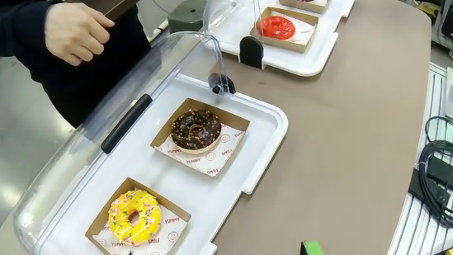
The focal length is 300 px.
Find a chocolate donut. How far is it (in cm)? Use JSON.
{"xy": [195, 130], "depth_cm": 53.3}
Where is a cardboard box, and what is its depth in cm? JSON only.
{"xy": [311, 19], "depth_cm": 67.8}
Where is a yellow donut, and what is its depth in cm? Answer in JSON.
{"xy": [140, 202], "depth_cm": 48.4}
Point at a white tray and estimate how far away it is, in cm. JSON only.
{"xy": [208, 198], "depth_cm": 50.5}
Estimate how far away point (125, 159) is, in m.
0.57
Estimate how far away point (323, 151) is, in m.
0.52
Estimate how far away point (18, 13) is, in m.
0.39
